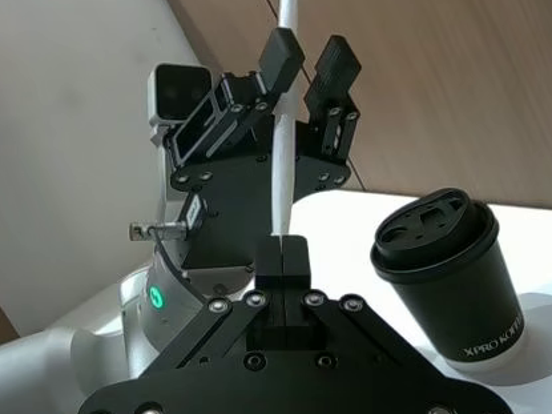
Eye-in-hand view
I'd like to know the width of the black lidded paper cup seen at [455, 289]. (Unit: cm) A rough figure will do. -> The black lidded paper cup seen at [455, 289]: about 7 centimeters.
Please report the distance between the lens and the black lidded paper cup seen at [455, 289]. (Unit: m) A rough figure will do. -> The depth is 0.33 meters.
